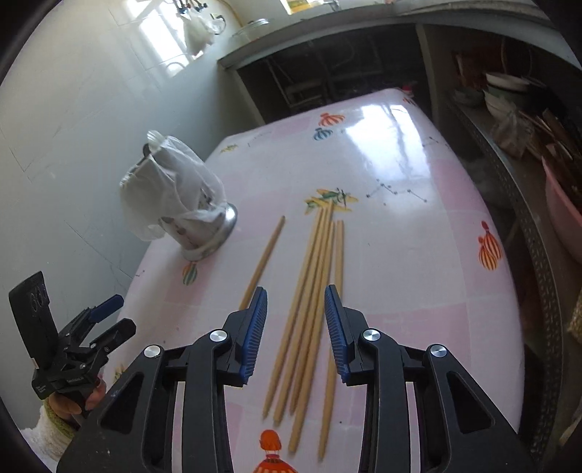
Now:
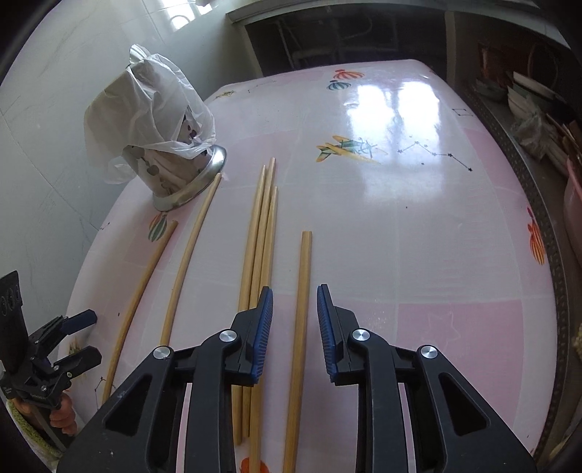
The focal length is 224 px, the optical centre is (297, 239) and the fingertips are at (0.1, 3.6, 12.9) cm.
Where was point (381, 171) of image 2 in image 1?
[352, 216]
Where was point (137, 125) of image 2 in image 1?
[166, 202]
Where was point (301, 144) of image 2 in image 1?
[292, 199]
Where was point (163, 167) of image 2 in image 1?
[189, 229]
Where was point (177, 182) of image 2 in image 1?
[201, 238]
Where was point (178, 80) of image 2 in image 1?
[190, 160]
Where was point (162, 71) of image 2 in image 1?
[177, 156]
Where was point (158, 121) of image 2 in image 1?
[182, 196]
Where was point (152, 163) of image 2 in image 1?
[181, 226]
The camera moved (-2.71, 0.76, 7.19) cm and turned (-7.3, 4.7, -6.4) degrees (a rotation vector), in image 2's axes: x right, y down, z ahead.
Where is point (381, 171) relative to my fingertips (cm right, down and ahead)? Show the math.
Same point in image 1: (352, 216)
Lens distortion: too large to triangulate
Estimated depth ~ 18.0 cm
Right of the camera ~ 7.4 cm
Down from the camera ~ -6.0 cm
From the fingertips = (right, down, depth) - fingertips = (7.4, -6.0, 18.0) - (0.1, 3.6, 12.9) = (7.3, -9.6, 5.1) cm
Would closing now pinch that exact spot? no
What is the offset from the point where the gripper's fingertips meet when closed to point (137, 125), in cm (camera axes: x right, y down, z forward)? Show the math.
Same point in image 1: (166, 202)
Lens distortion: too large to triangulate
Estimated depth ~ 14.0 cm
Right of the camera ~ -14.1 cm
Down from the camera ~ -10.0 cm
From the fingertips = (right, down, depth) - fingertips = (-14.1, -10.0, 14.0) - (0.1, 3.6, 12.9) = (-14.2, -13.6, 1.1) cm
Would closing now pinch that exact spot? no
